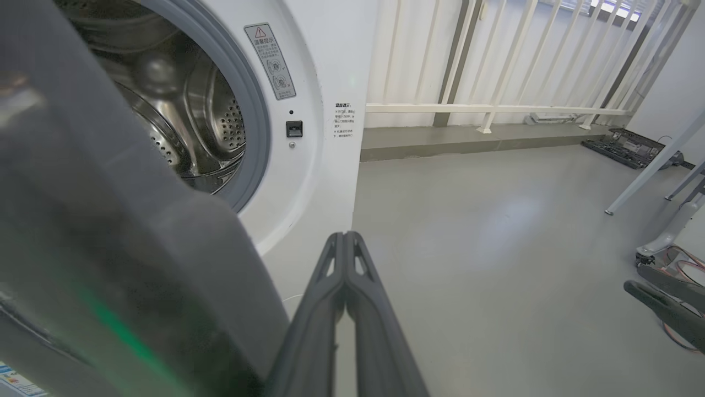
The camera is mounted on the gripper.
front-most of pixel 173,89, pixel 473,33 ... pixel 173,89
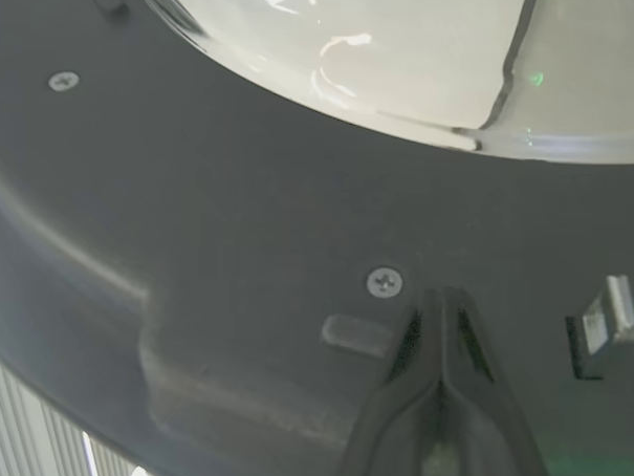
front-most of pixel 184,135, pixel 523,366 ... pixel 523,366
